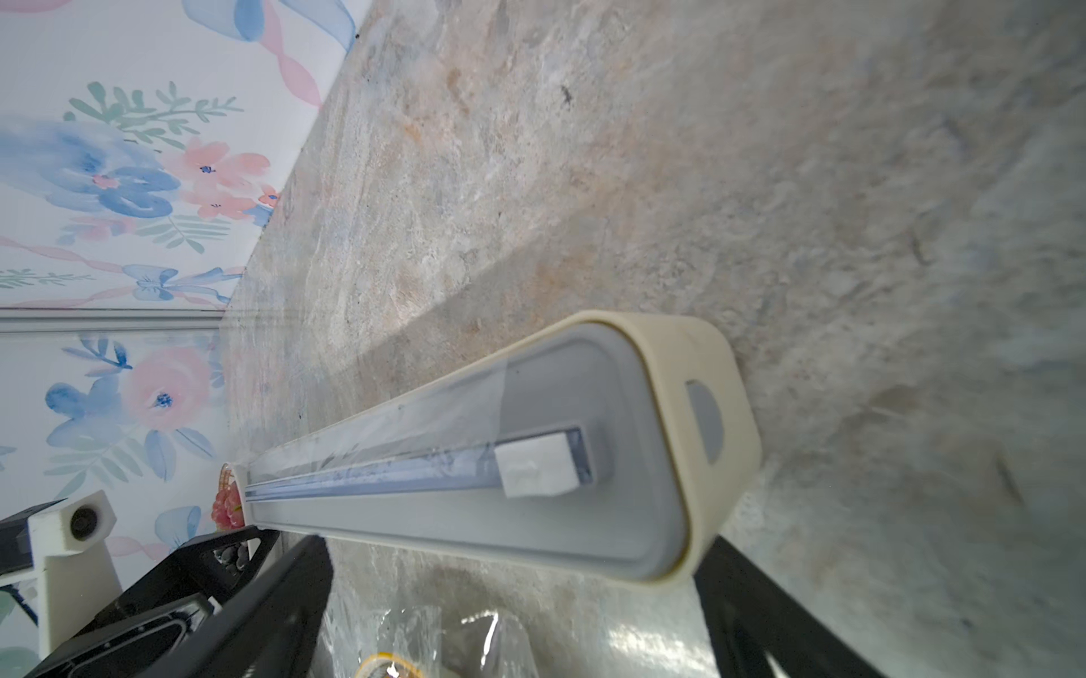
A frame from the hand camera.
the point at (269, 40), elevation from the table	3.7 centimeters
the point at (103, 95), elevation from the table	13.0 centimeters
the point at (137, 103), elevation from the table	11.0 centimeters
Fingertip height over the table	6.2 centimeters
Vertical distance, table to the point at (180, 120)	8.3 centimeters
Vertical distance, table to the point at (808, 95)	0.0 centimeters
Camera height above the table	12.9 centimeters
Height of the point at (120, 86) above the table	12.0 centimeters
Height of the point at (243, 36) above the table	5.3 centimeters
